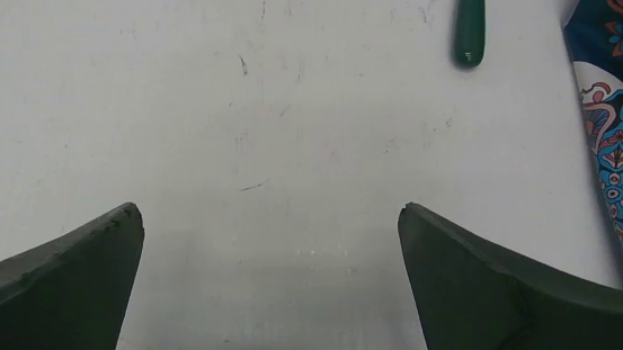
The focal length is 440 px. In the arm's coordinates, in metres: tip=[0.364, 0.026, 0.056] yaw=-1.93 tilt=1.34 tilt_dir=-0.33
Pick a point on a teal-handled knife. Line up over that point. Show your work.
Teal-handled knife: at (470, 34)
Going straight down, the gripper lands at: (280, 244)
Error right in the image ≈ 0.094 m
Error up in the image ≈ 0.102 m
Image right, in the arm's axes = (cos(yaw), sin(yaw)) = (cos(-1.93), sin(-1.93)) = (-0.352, -0.936)
Image up, in the arm's axes = (-sin(yaw), cos(yaw)) = (0.936, -0.352)
Move = error right * image right + error up * image up = 0.094 * (-0.352, -0.936) + 0.102 * (0.936, -0.352) = (0.062, -0.124) m
New position = tip + move = (0.364, 0.026) + (0.062, -0.124) = (0.426, -0.098) m
Length of the move = sqrt(0.062^2 + (-0.124)^2) = 0.139 m
Lined up before moving (within 0.02 m)? 0.139 >= 0.02, so no
